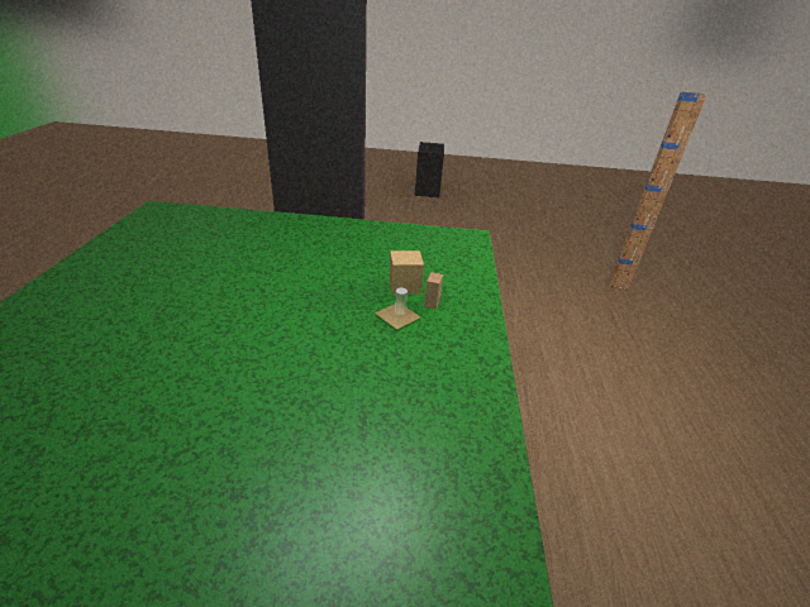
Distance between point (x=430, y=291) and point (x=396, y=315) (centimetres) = 9.8
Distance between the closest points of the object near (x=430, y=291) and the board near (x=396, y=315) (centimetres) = 4.2
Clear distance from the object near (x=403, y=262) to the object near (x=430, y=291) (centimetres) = 2.3
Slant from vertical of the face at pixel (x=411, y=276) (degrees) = 0
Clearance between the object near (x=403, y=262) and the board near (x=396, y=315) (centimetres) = 4.7
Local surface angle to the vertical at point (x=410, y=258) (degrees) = 89
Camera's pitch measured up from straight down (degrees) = 55
